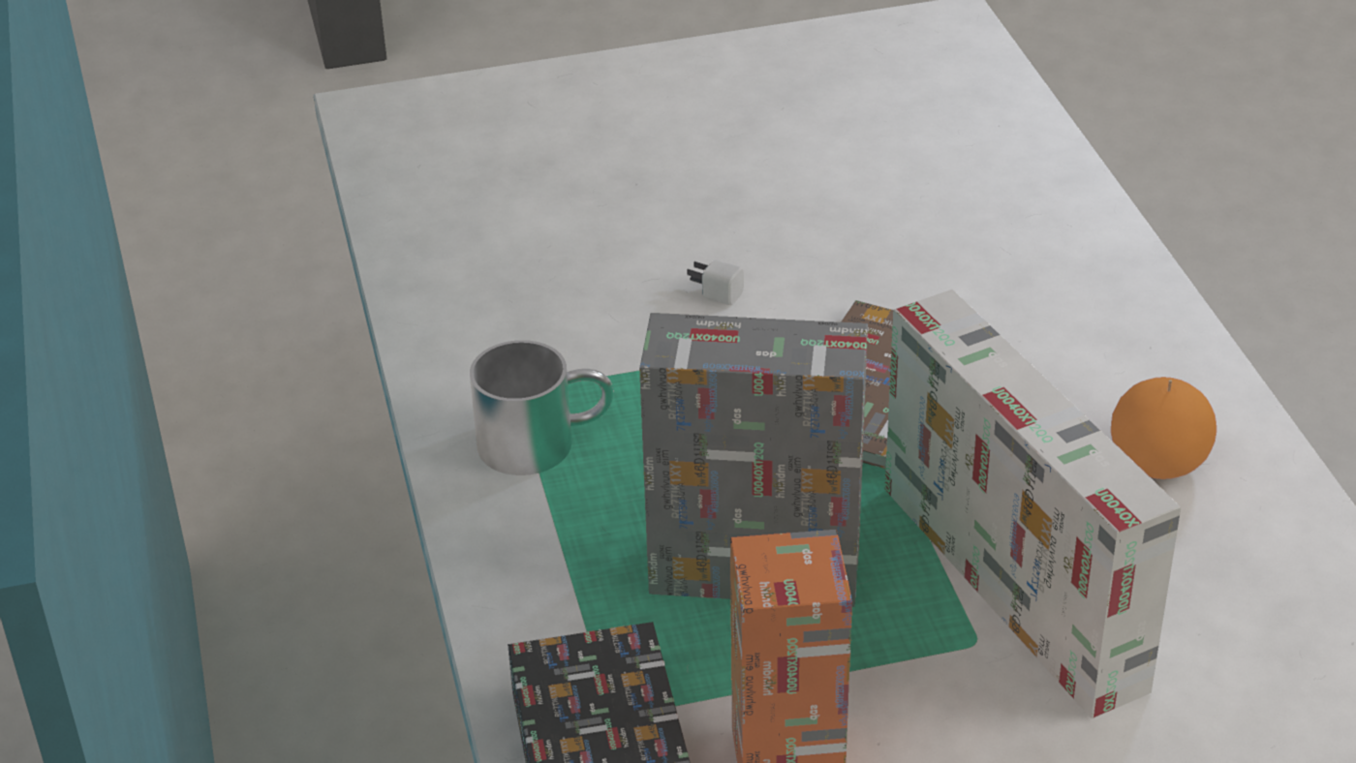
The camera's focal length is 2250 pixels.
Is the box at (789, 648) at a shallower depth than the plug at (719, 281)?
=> yes
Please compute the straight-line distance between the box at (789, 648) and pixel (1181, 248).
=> 177 cm
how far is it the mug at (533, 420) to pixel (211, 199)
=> 157 cm
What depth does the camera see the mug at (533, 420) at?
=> 178 cm
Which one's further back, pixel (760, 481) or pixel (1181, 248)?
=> pixel (1181, 248)
